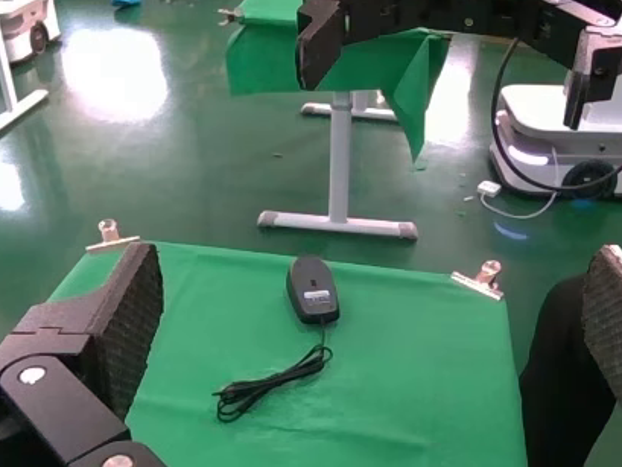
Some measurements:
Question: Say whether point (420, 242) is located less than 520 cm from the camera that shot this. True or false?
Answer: true

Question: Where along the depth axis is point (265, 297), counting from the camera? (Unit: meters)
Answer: 0.838

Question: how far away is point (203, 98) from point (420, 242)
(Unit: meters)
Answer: 1.471

